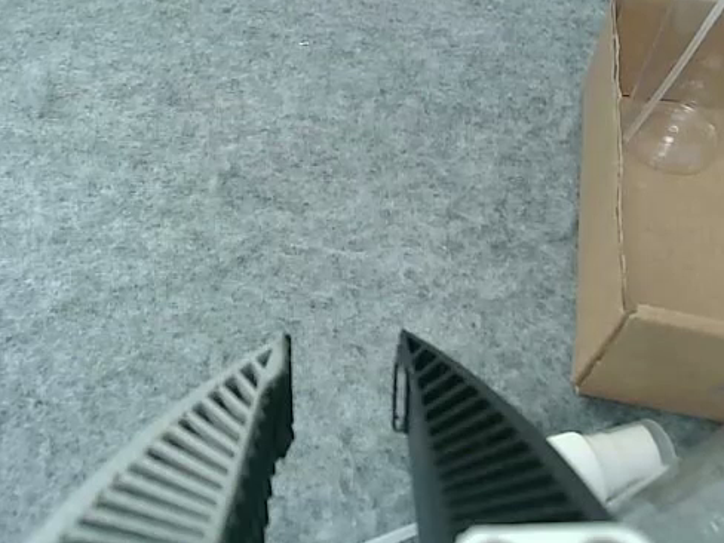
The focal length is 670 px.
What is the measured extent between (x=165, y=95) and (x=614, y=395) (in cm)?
25.4

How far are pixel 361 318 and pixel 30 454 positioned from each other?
132 millimetres

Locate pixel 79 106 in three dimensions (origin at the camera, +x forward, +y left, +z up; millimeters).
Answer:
(337, 142, 83)

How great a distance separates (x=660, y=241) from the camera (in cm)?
29.7

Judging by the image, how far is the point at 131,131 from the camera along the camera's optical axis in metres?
0.33

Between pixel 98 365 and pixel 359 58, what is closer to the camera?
pixel 98 365

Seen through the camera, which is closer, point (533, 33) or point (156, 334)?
point (156, 334)

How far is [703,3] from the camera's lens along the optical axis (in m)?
0.26

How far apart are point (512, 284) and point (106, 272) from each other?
0.567ft

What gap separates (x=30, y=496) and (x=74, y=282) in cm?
8.7

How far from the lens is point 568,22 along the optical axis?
0.37 m

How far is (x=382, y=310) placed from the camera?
0.28 meters

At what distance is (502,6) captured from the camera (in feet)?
1.25

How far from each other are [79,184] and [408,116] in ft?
0.53

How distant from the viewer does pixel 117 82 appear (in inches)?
13.64

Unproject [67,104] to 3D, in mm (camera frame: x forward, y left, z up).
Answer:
(338, 149, 84)

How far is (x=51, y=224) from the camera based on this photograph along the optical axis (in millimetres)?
301

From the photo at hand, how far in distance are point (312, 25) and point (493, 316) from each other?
202 millimetres

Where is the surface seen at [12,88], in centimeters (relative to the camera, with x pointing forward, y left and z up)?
(34.5, 18.0, 9.5)

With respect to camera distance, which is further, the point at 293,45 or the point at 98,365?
the point at 293,45

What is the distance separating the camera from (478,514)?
0.285ft
